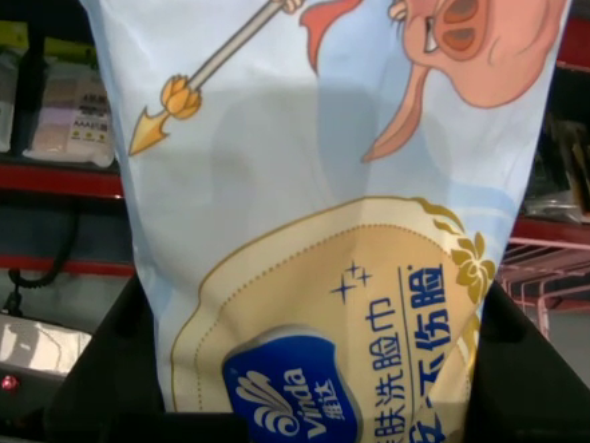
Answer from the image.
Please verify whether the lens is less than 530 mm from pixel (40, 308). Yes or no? no
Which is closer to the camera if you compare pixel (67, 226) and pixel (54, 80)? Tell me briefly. Should be pixel (54, 80).
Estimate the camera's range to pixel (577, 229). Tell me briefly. I'd estimate 815 mm.
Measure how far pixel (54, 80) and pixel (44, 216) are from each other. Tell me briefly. About 424 mm apart.
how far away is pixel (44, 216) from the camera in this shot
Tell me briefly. Its depth is about 986 mm.
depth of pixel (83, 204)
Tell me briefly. 1024 mm from the camera.
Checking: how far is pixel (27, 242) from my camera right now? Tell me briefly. Somewhere near 963 mm.
